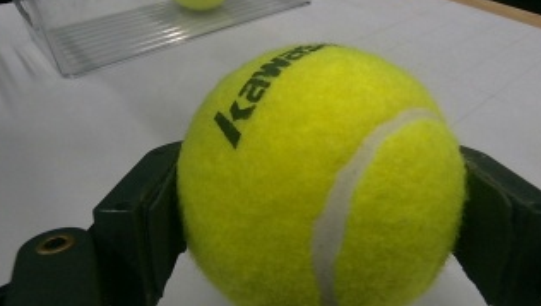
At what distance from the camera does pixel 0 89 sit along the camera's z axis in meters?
0.256

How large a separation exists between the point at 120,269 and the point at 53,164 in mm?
163

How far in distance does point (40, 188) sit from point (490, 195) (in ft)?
0.643

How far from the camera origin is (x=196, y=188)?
63mm

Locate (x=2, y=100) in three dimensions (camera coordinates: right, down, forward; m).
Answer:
(-0.174, -0.035, 0.247)

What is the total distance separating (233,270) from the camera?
0.061m

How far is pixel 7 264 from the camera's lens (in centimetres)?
15.5

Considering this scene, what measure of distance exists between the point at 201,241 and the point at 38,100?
9.25 inches

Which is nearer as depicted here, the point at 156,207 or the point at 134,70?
the point at 156,207

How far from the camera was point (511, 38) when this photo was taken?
0.324 metres

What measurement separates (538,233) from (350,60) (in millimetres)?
43

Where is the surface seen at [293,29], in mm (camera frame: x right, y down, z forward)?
(21, -110, 333)

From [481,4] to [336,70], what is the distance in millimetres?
465

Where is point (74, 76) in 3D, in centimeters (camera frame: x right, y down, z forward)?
(-14.0, -5.5, 26.9)

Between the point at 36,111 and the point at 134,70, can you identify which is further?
the point at 134,70

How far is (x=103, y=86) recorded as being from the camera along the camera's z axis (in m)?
0.260

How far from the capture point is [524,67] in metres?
0.284

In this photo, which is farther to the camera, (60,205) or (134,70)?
(134,70)

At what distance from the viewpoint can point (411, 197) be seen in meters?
0.055

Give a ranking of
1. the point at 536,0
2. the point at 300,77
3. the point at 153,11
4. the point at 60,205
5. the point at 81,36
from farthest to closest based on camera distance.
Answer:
the point at 536,0
the point at 153,11
the point at 81,36
the point at 60,205
the point at 300,77

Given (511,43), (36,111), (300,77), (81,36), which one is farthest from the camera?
(511,43)

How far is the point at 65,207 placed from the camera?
17.8 cm
